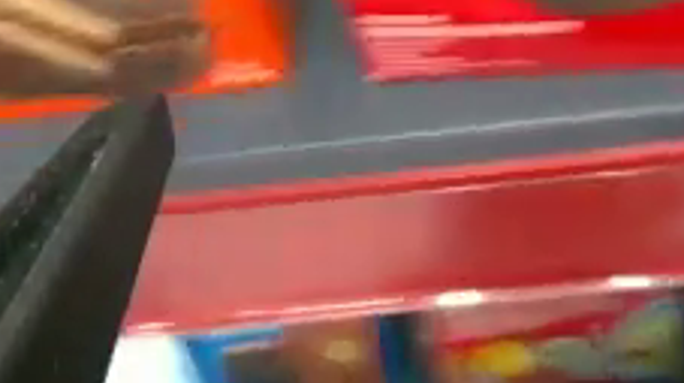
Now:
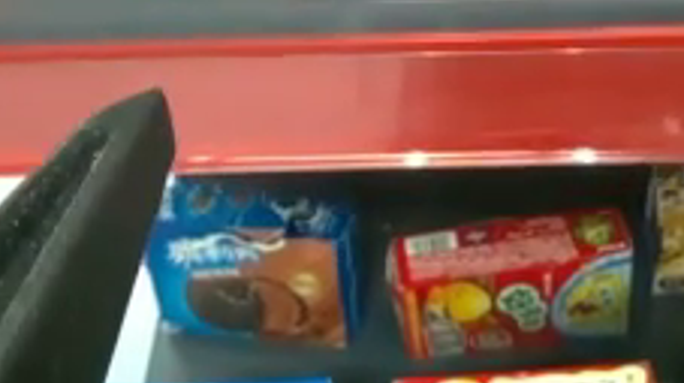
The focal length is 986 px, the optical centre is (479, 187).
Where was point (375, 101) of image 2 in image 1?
[391, 241]
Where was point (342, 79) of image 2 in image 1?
[353, 222]
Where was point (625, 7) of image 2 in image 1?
[660, 116]
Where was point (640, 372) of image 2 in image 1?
out of view
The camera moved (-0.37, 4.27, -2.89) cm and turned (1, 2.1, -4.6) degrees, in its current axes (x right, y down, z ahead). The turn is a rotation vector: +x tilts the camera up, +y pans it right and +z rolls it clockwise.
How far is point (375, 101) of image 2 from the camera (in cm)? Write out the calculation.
In image 1: (391, 241)
Lens distortion: small
With the camera's turn undone = (391, 241) rotated by (-1, -2.1, 4.6) degrees = (350, 250)
Parallax in y = 250 − 101 = 149 px
Pixels from centre = 250 − 187 = 63 px
Depth = (focal length × move down − pixels from centre × move ahead) ÷ parallax = (986 × 4.27 − 63 × (-2.89)) ÷ 149 = (4210.22 − (-182.07)) ÷ 149 = 4392.29 ÷ 149 = 29.5 cm
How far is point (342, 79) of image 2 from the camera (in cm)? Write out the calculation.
In image 1: (353, 222)
Lens distortion: small
With the camera's turn undone = (353, 222) rotated by (-1, -2.1, 4.6) degrees = (313, 228)
Parallax in y = 228 − 79 = 149 px
Pixels from centre = 228 − 187 = 41 px
Depth = (focal length × move down − pixels from centre × move ahead) ÷ parallax = (986 × 4.27 − 41 × (-2.89)) ÷ 149 = (4210.22 − (-118.49)) ÷ 149 = 4328.71 ÷ 149 = 29.1 cm
